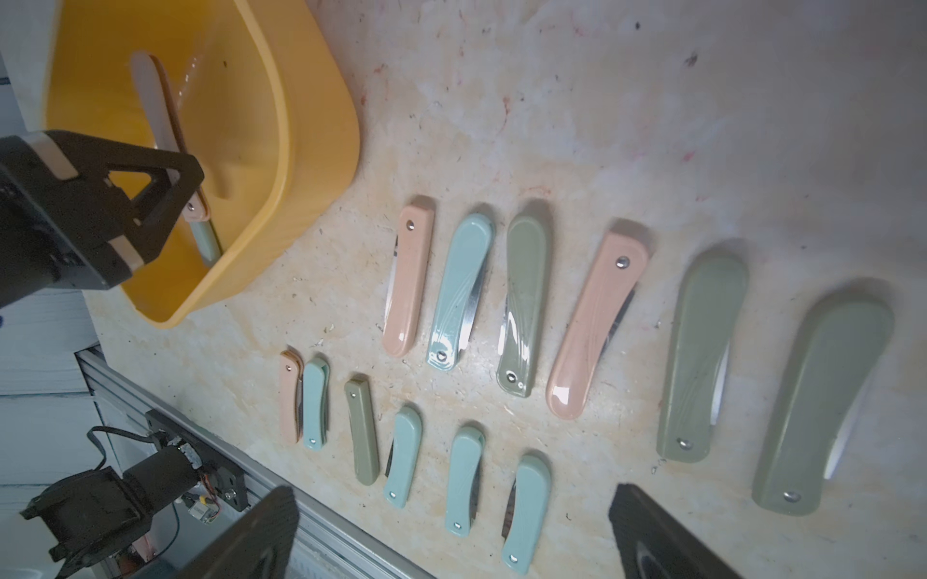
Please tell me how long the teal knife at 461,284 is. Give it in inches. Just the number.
3.8
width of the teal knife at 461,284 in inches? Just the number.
1.0
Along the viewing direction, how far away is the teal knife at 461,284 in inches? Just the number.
7.6
